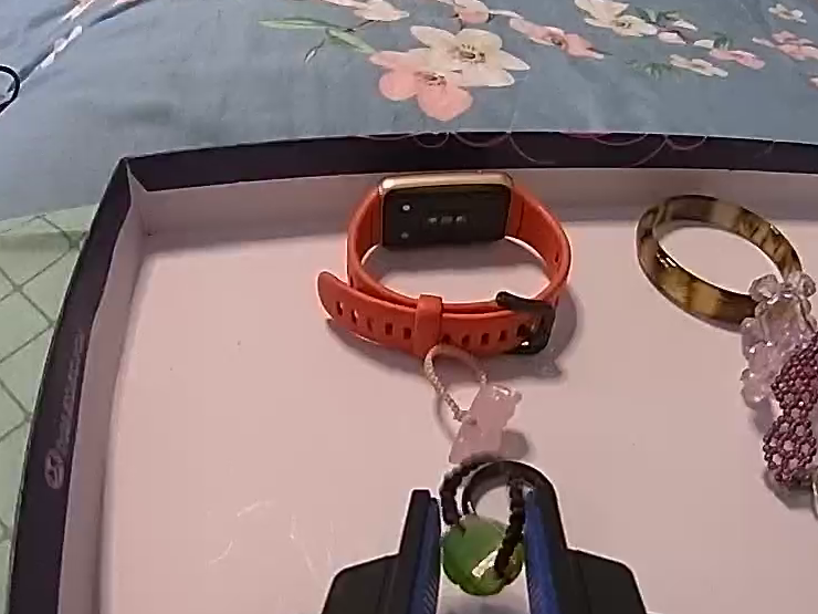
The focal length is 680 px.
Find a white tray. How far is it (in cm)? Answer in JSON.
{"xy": [247, 453], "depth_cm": 15.8}
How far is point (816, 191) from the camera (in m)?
0.26
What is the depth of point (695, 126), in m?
0.47
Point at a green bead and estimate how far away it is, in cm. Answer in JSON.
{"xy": [468, 552], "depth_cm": 12.7}
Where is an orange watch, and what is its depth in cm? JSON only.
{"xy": [455, 208], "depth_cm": 20.7}
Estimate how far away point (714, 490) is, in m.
0.17
